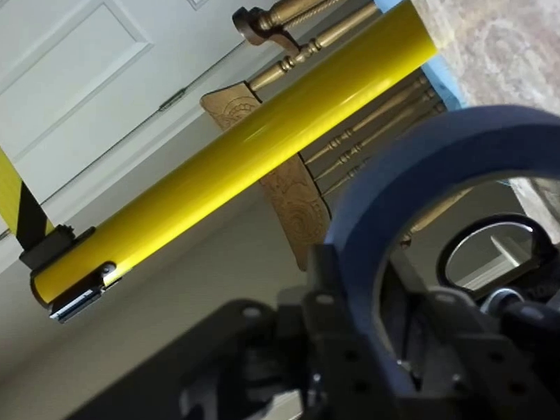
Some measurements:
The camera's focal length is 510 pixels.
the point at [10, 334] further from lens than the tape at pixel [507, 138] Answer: yes
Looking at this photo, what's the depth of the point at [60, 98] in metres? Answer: 1.73
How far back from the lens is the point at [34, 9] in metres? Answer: 1.57
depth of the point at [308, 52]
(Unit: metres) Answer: 1.19
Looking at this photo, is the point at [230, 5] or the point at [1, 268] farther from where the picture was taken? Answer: point at [1, 268]
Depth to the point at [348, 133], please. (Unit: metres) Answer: 1.30
